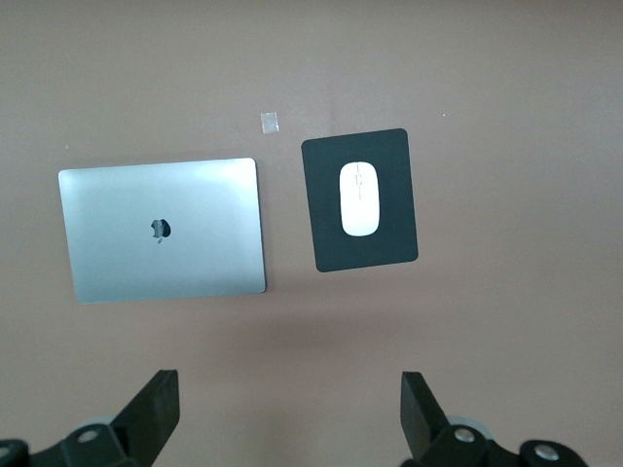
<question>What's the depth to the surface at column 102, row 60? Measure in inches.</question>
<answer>22.1 inches.</answer>
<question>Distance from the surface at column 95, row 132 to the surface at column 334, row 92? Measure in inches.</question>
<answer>14.6 inches.</answer>
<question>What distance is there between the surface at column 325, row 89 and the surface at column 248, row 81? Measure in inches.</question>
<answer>4.6 inches.</answer>
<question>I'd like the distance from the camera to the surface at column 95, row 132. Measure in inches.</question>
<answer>22.7 inches.</answer>
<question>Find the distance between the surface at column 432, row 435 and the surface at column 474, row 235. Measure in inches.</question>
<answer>21.2 inches.</answer>
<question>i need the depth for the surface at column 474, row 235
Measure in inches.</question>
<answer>23.6 inches.</answer>
